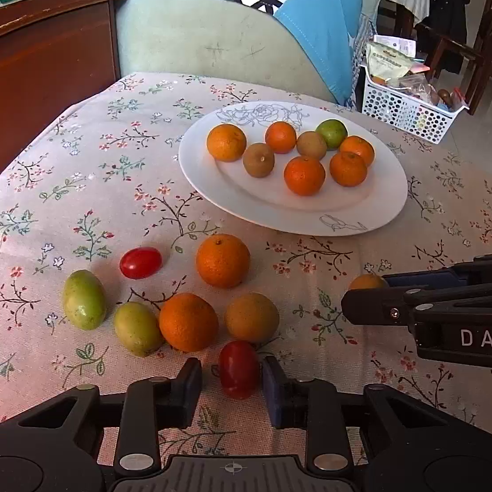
Q1. If the image were wrongly displayed as its mirror image, which way would one look from the green oval fruit @ <84, 299> to find the brownish-yellow fruit @ <252, 317>, right or left?
A1. left

Q2. Shove the green oval fruit @ <84, 299> away from the brownish-yellow fruit @ <252, 317>: does it go left or right in this picture?
A2. left

